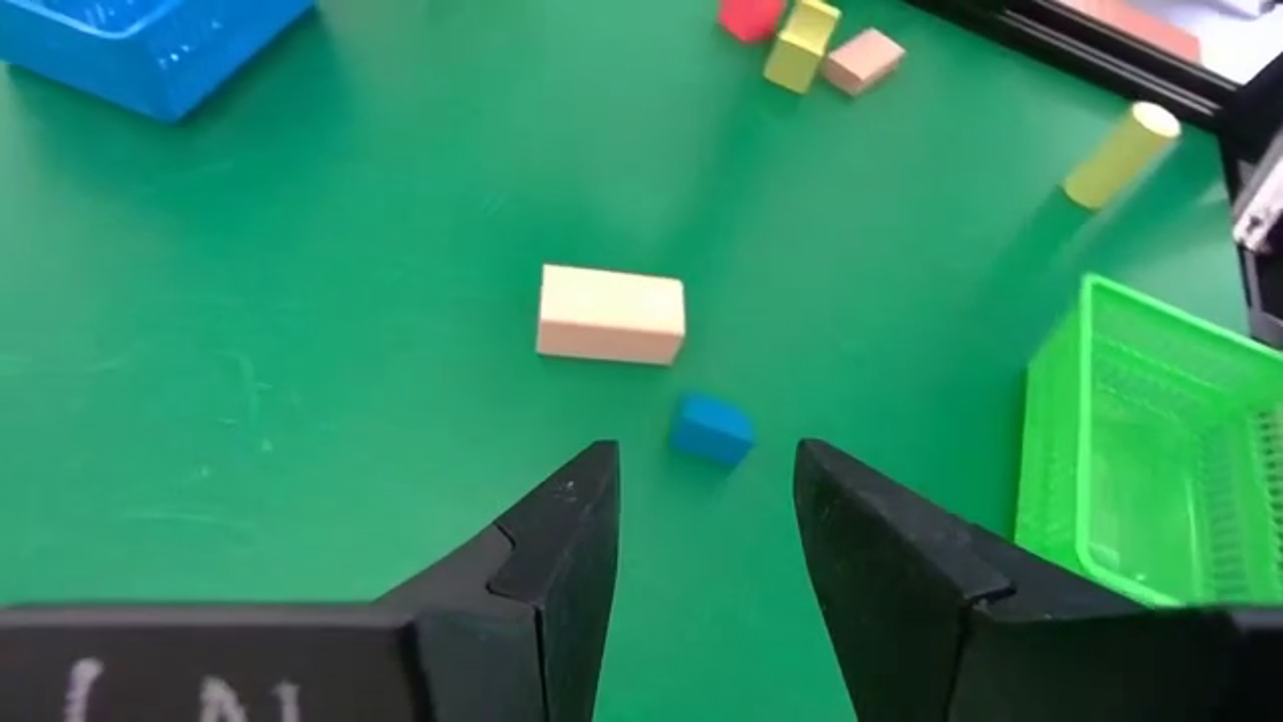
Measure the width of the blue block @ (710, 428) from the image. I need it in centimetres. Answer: For the blue block @ (710, 428), the width is 3.2 cm.
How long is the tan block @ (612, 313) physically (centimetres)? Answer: The real-world length of the tan block @ (612, 313) comes to approximately 6.1 cm.
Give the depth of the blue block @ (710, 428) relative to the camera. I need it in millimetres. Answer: Measured from the camera, the blue block @ (710, 428) is 258 mm away.
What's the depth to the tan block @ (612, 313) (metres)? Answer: The estimated depth of the tan block @ (612, 313) from the camera is 0.269 m.
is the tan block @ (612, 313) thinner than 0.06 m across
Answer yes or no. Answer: Yes.
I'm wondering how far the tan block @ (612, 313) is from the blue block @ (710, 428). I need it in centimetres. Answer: The distance separating the blue block @ (710, 428) and the tan block @ (612, 313) is roughly 6.2 cm.
